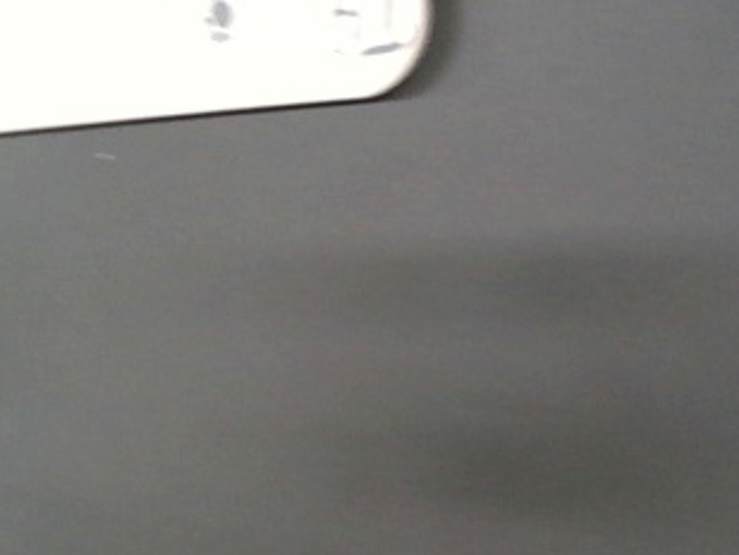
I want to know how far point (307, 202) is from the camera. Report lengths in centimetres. 42.2 cm
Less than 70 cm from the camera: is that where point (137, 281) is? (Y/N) Y
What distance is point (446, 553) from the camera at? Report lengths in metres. 0.427 m
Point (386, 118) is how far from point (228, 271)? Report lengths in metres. 0.117 m
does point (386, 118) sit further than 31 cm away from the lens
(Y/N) Y
